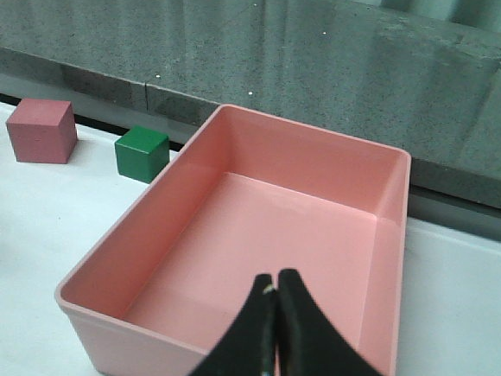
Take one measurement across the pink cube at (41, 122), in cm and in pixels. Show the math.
Physical size ≈ 8.1 cm
Edge pixels: (41, 99), (41, 162)
Size in the image = 162 - 99 = 63 px
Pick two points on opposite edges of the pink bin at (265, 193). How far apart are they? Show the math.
Physical size ≈ 25.3 cm
Edge pixels: (99, 242), (402, 263)
Size in the image = √((402 - 99)² + (263 - 242)²) = 304 px
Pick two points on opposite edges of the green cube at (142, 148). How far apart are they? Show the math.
Physical size ≈ 6.7 cm
Edge pixels: (133, 178), (148, 129)
Size in the image = √((148 - 133)² + (178 - 129)²) = 51 px
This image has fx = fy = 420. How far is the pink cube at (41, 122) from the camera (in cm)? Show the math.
Depth = focal length × physical size / size in the image = 420 × 8.1 / 63 = 54.0 cm
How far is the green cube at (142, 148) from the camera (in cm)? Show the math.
Depth = focal length × physical size / size in the image = 420 × 6.7 / 51 = 55.2 cm
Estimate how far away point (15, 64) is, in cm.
59.5
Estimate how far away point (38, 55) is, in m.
0.576
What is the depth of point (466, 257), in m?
0.526
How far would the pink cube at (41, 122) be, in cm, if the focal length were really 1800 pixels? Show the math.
Depth = focal length × physical size / size in the image = 1800 × 8.1 / 63 = 231.4 cm
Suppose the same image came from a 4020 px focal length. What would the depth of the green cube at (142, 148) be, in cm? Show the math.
Depth = focal length × physical size / size in the image = 4020 × 6.7 / 51 = 528.1 cm
